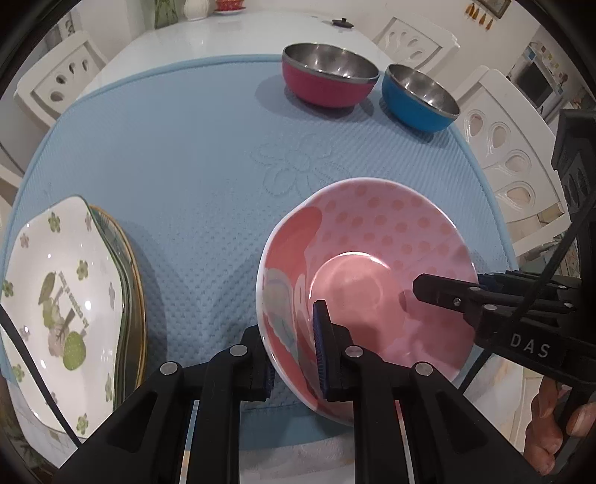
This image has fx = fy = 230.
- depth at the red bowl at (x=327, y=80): 186 mm
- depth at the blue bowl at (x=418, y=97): 197 mm
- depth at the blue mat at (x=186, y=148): 195 mm
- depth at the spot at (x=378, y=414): 48 mm
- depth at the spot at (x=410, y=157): 236 mm
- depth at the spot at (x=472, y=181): 247 mm
